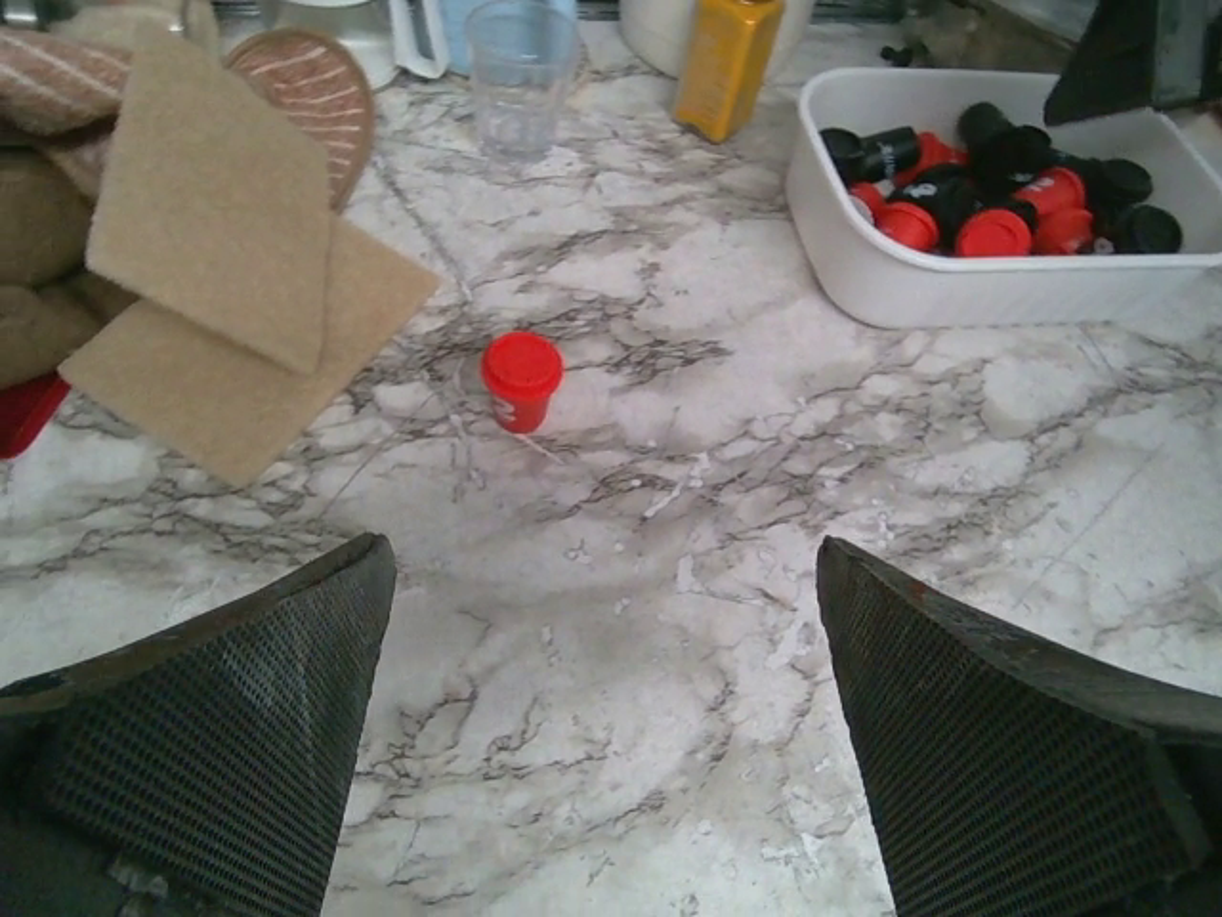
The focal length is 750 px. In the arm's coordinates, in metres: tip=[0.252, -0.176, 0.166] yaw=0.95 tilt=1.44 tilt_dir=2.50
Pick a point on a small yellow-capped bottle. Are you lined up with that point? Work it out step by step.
Small yellow-capped bottle: pixel (732, 29)
Going straight down, the gripper lands at: (535, 731)
Error right in the picture ~ 0.089 m
Error up in the picture ~ 0.372 m
Picture right, in the arm's axes = (cos(yaw), sin(yaw)) = (cos(0.95), sin(0.95)) = (0.582, 0.813)
Picture up, in the arm's axes = (-sin(yaw), cos(yaw)) = (-0.813, 0.582)
Move = error right * picture right + error up * picture up = 0.089 * (0.582, 0.813) + 0.372 * (-0.813, 0.582) = (-0.251, 0.289) m
Target = tip + move = (0.252, -0.176) + (-0.251, 0.289) = (0.001, 0.113) m
Length of the move = sqrt((-0.251)**2 + 0.289**2) = 0.383 m
Lined up (within 0.02 m)? 0.383 >= 0.02, so no
